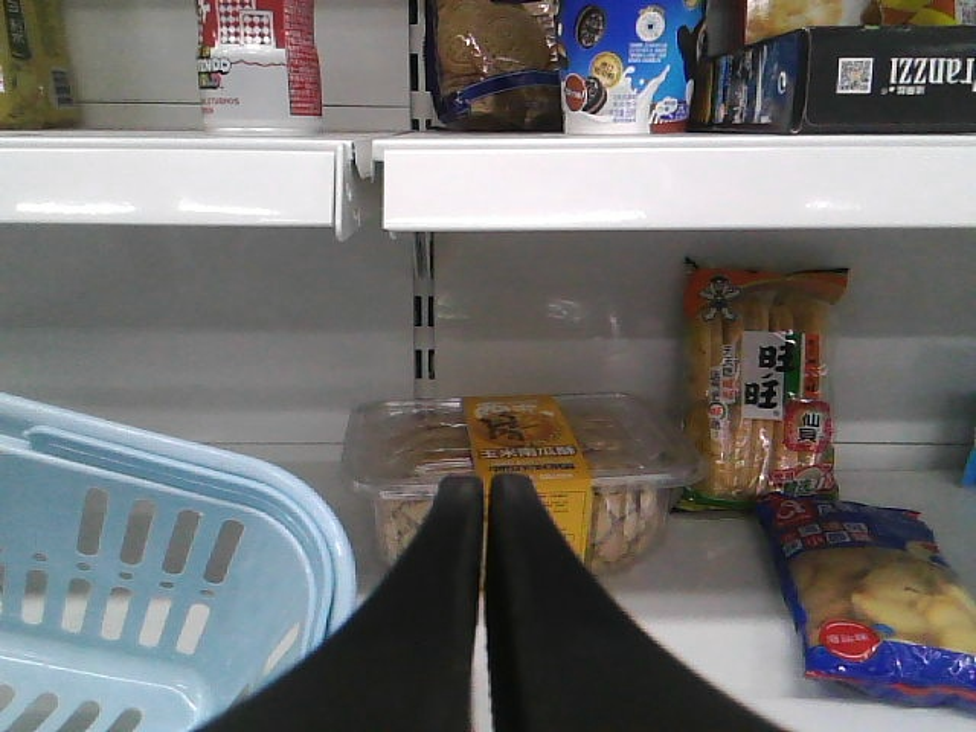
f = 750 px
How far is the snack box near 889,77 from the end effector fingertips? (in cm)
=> 25cm.
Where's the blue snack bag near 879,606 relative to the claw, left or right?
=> Right.
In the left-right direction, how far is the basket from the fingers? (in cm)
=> Left: 13cm.
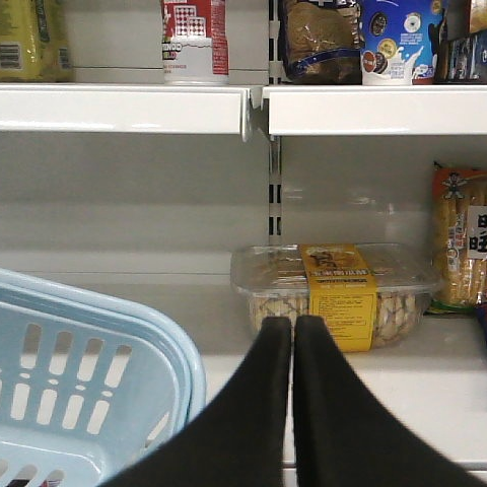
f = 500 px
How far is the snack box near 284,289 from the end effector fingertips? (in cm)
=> 42cm.
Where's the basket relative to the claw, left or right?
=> Left.
